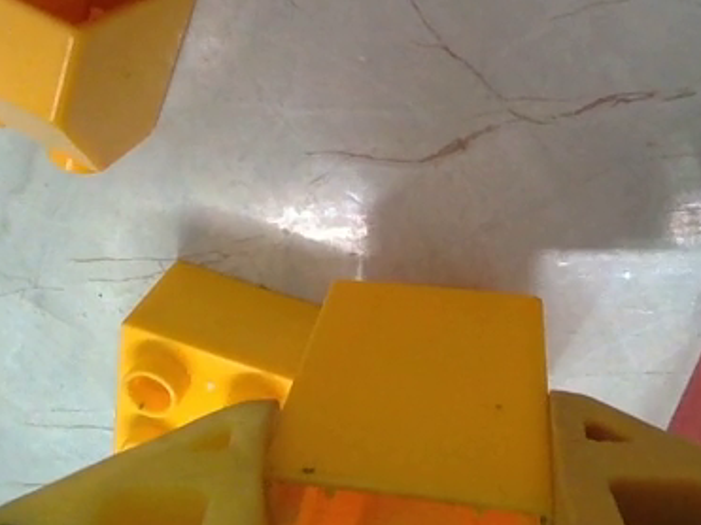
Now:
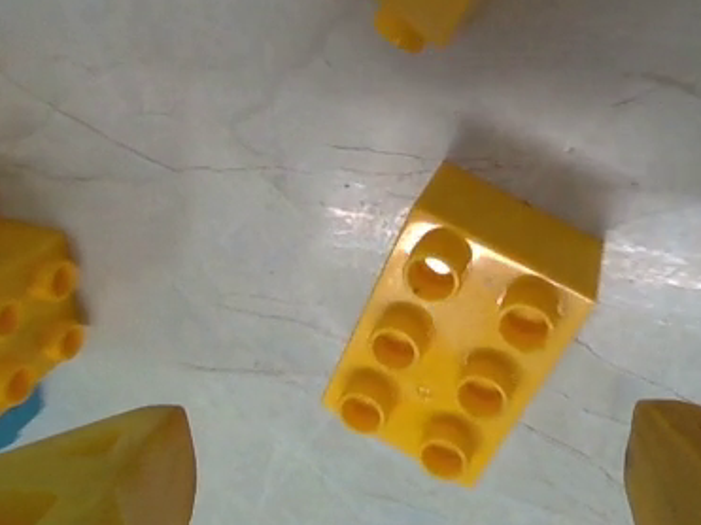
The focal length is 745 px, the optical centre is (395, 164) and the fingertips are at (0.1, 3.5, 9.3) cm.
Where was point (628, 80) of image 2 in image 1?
[313, 158]
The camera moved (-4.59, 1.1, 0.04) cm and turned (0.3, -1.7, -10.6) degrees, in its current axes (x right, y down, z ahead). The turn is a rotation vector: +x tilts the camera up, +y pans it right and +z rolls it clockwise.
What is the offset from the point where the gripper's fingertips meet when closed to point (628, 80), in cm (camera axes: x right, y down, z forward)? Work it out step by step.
Match in image 1: (313, 158)
Lens distortion: small
Corrected for the turn = (313, 158) rotated by (-0.3, 1.7, 10.6) degrees = (337, 149)
Shift in x = 337 - 628 = -291 px
Pixels from centre = 337 - 395 = -58 px
Depth = (focal length * move right - pixels from centre * move ahead) / shift = (745 * (-4.59) - (-58) * 0.04) / (-291) = (-3419.55 - (-2.32)) / (-291) = -3417.23 / (-291) = 11.7 cm
Right of the camera = (x - centre x) * depth / focal length = (628 - 395) * 11.7 / 745 = 3.7 cm
Down from the camera = (y - centre y) * depth / focal length = (80 - 164) * 11.7 / 745 = -1.3 cm
From the fingertips = (right, down, depth) - fingertips = (3.7, -1.3, 11.7) - (0.1, 3.5, 9.3) = (3.6, -4.8, 2.4) cm
Would closing now pinch that exact spot? no
